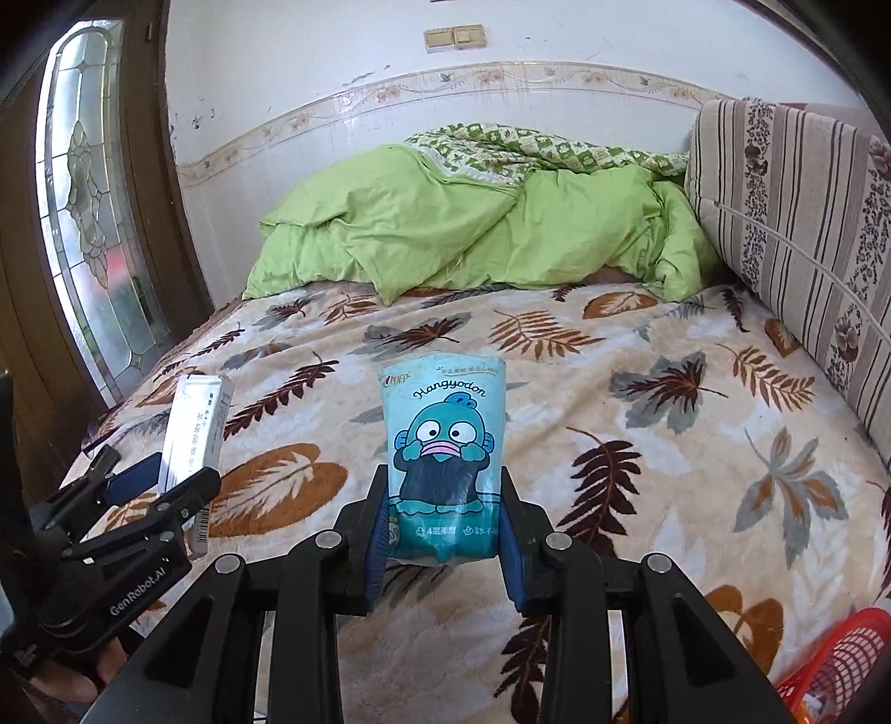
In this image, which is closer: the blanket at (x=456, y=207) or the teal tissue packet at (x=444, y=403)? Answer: the teal tissue packet
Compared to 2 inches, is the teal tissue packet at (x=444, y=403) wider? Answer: no
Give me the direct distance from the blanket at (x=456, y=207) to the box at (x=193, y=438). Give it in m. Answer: 0.614 meters
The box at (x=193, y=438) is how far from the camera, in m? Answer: 0.167 meters
